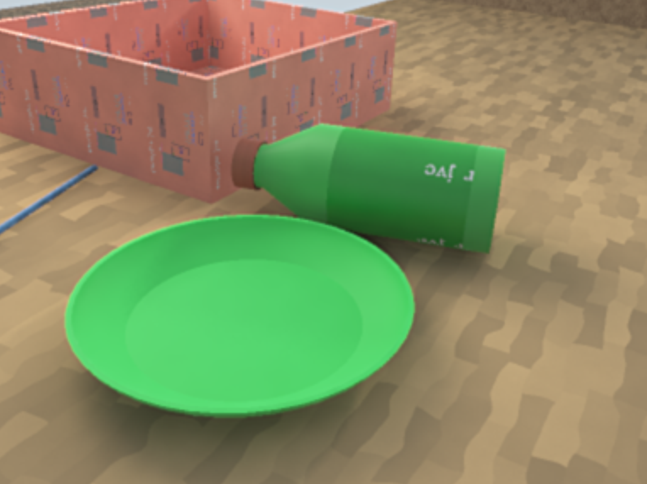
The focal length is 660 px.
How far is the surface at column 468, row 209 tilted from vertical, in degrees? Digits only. 12
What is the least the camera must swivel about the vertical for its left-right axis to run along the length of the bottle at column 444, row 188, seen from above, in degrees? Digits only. 16
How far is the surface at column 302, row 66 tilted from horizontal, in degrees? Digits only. 90
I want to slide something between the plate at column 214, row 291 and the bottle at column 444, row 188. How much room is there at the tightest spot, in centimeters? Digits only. 1
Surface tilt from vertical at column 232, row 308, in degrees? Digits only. 90
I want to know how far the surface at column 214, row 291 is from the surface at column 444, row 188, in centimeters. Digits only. 13
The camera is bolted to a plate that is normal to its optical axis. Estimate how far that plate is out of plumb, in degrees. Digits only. 30
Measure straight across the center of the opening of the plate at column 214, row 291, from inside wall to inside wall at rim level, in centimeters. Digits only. 14
